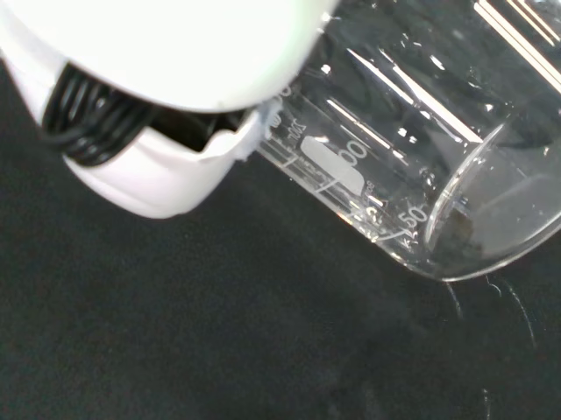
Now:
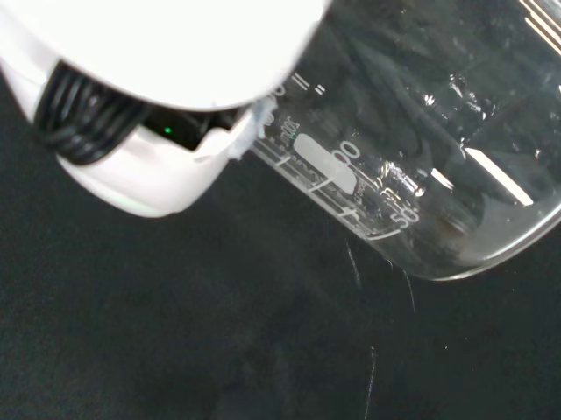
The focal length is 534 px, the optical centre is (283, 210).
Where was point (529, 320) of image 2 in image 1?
out of view
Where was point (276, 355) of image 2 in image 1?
[366, 397]
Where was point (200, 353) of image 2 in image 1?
[279, 391]
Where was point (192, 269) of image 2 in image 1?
[265, 298]
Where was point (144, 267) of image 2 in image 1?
[215, 296]
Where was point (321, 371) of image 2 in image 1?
[422, 418]
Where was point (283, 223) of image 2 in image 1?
[362, 246]
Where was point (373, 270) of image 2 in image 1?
[476, 298]
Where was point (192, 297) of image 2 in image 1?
[266, 328]
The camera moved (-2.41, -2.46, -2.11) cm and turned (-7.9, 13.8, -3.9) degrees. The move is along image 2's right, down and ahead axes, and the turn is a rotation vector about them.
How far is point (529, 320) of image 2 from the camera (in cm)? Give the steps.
Same point in image 1: out of view, so can't triangulate
Estimated depth ≈ 34.2 cm
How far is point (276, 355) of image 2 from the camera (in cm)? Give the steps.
Same point in image 1: (366, 397)
Lens distortion: small
Corrected for the turn = (366, 397) rotated by (7.9, -13.8, 3.9) degrees = (226, 317)
Shift in x = 226 − 276 = -50 px
Pixels from centre = 226 − 283 = -57 px
Depth = (focal length × move right − pixels from centre × move ahead) ÷ shift = (534 × (-2.41) − (-57) × (-2.11)) ÷ (-50) = (-1286.94 − 120.27) ÷ (-50) = -1407.21 ÷ (-50) = 28.1 cm
